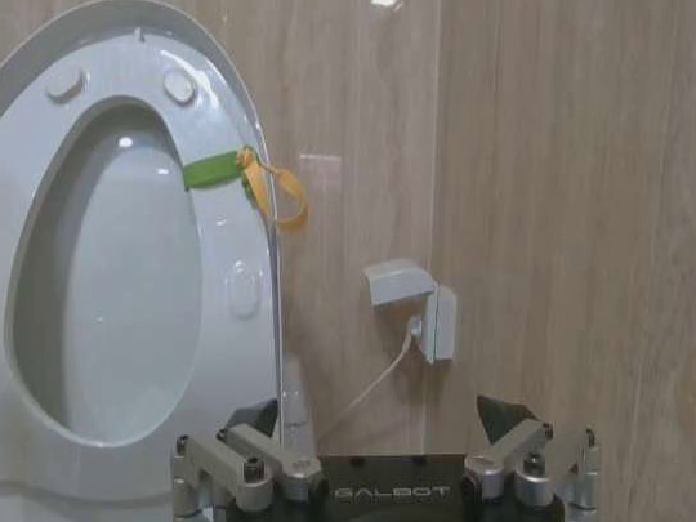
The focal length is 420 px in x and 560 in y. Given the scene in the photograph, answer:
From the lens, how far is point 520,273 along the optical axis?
1.736ft

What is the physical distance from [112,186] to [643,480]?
1.984ft

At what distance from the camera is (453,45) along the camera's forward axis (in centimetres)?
77.2

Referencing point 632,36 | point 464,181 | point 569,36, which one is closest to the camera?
point 632,36

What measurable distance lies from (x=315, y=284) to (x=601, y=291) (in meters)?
0.537

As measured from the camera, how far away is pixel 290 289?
0.824 m

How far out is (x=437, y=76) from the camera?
844 mm

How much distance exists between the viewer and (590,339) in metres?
0.396

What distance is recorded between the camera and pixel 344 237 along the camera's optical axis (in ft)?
2.718

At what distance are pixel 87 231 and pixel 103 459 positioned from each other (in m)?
0.212

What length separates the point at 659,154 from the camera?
0.328m

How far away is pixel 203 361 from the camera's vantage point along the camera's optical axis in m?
0.441

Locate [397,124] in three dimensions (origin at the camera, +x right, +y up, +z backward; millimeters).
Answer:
(98, 201, -835)

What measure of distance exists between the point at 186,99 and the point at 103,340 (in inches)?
9.45

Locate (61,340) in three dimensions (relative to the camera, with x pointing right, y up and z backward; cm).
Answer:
(-34.0, -7.1, -50.1)

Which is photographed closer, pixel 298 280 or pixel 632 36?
pixel 632 36

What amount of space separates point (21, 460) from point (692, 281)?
2.057ft

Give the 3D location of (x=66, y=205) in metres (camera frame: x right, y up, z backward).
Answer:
(-0.338, 0.049, -0.513)

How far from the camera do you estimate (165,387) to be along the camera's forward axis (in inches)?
19.93

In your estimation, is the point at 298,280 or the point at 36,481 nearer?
the point at 36,481

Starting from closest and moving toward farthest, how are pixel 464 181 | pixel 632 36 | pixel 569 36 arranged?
pixel 632 36
pixel 569 36
pixel 464 181

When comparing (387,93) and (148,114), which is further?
(387,93)

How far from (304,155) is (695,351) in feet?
2.160
